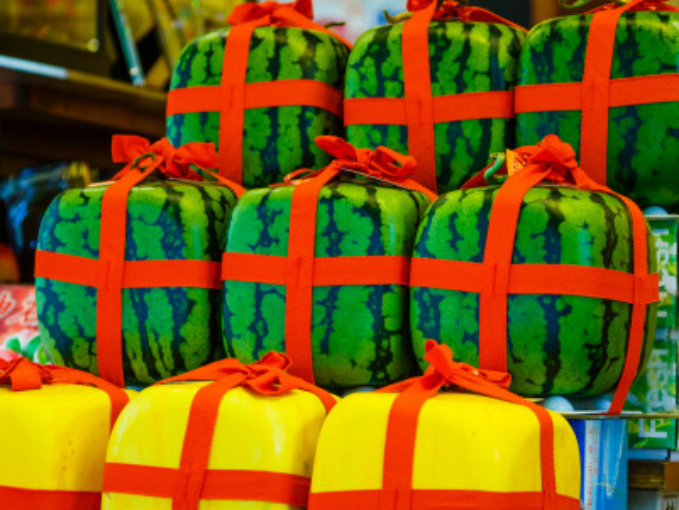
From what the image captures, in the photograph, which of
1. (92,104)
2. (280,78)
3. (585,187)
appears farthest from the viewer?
(92,104)

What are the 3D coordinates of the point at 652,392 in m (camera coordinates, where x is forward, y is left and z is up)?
(2.40, -0.54, -0.23)

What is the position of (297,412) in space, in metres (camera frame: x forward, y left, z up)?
(2.03, 0.06, -0.23)

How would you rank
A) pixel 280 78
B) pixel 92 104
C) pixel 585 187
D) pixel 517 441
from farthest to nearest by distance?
pixel 92 104 > pixel 280 78 > pixel 585 187 > pixel 517 441

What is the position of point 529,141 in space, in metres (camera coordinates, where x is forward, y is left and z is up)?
(2.45, -0.33, 0.20)

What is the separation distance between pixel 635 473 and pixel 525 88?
69 centimetres

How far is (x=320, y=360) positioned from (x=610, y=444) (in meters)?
0.48

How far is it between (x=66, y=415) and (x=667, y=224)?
1.05m

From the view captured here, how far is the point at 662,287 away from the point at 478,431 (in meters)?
0.70

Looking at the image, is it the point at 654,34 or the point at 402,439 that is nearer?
the point at 402,439

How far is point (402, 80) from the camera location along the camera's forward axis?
8.27 feet

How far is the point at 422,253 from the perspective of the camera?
219cm

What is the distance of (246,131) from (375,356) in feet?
1.89

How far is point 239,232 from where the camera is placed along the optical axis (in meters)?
2.32

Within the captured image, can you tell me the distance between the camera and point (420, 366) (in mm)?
2243

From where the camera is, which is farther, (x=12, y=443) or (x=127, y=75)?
(x=127, y=75)

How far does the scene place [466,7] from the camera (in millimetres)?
2593

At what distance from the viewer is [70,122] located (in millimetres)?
4060

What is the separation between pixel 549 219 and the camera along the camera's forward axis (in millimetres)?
2107

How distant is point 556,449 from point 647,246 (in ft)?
1.54

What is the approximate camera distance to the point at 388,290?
88.5 inches

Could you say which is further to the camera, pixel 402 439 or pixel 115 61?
pixel 115 61

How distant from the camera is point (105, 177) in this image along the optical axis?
4.33 m
